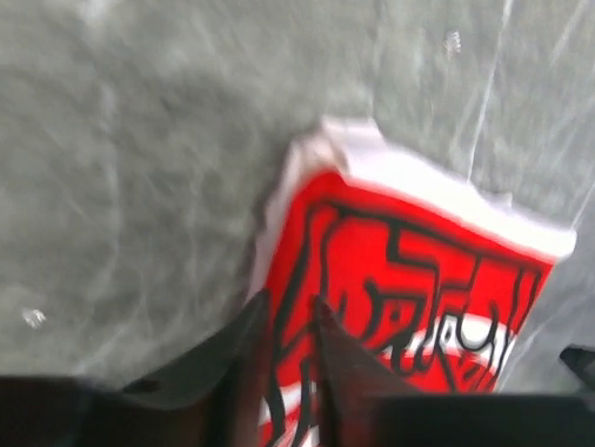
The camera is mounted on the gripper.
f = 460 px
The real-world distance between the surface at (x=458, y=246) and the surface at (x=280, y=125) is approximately 5 inches.
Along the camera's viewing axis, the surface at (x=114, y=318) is 8 inches out.
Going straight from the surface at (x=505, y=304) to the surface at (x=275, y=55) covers 9 inches.
